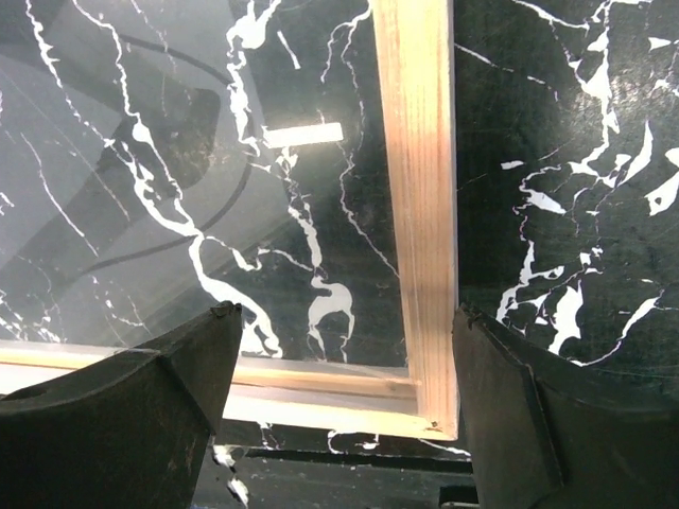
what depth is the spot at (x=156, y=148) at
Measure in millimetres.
It's roughly 166 mm from the lens.

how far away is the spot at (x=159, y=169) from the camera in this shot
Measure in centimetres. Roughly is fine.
17 cm from the camera.

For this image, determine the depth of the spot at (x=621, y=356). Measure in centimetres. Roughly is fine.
That's 16 cm.

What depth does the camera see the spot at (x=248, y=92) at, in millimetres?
Around 146 mm.

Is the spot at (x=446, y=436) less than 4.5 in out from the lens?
Nope

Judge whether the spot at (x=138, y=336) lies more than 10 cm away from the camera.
Yep

